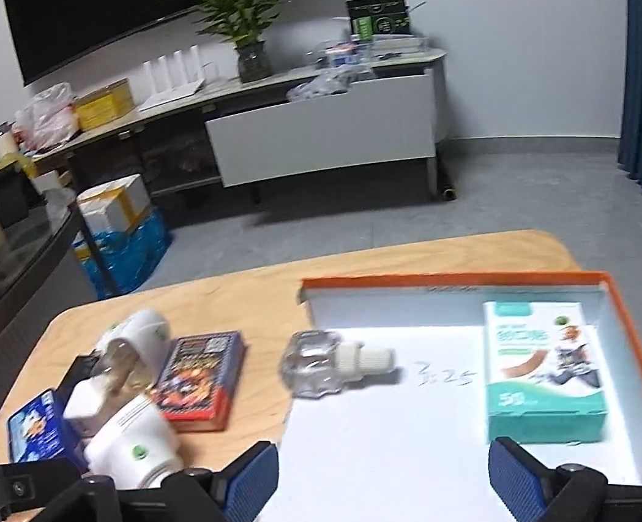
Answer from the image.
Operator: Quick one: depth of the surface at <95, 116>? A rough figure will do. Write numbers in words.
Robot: Five feet
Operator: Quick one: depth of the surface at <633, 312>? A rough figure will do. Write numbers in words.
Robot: Three feet
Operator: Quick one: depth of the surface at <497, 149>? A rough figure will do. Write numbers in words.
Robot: Five feet
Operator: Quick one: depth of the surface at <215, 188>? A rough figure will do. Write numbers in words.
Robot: Six feet
